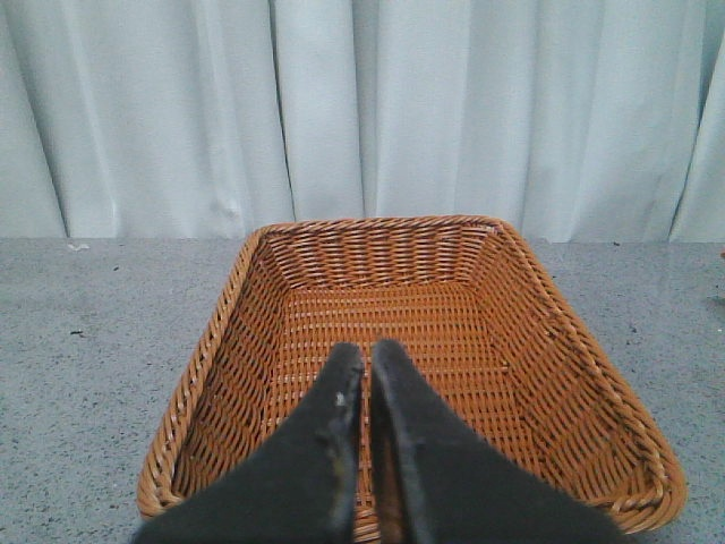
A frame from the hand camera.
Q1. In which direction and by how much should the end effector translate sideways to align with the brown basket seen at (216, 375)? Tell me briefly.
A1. 0.085 meters to the left.

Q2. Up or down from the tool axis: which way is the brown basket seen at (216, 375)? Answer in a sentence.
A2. Shift down.

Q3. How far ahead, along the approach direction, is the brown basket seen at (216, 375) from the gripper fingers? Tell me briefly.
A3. Looks like 0.192 meters.

